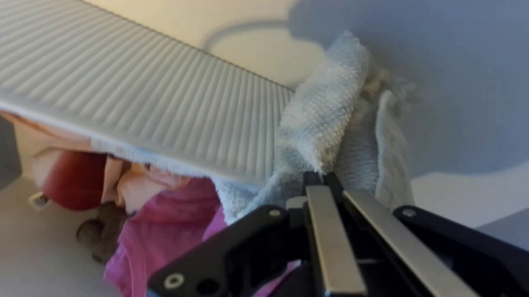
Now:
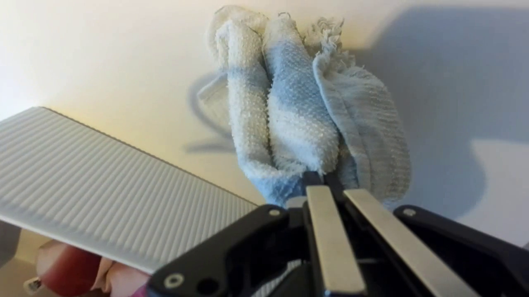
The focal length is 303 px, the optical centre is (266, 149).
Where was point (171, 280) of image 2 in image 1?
on the gripper
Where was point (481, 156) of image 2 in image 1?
out of view
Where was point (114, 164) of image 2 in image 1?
[78, 20]
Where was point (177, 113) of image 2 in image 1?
out of view
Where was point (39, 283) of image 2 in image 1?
[45, 198]
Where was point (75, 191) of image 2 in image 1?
[8, 40]
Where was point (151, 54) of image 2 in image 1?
out of view
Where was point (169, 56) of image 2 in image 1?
out of view
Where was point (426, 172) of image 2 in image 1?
out of view
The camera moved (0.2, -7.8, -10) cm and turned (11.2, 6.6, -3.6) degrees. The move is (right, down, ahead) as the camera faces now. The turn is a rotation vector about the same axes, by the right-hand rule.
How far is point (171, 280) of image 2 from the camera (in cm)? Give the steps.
In image 1: it moves with the camera, so can't triangulate
Depth ≈ 7.7 cm
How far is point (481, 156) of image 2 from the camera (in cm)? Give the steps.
In image 1: out of view, so can't triangulate
Depth ≈ 35.9 cm
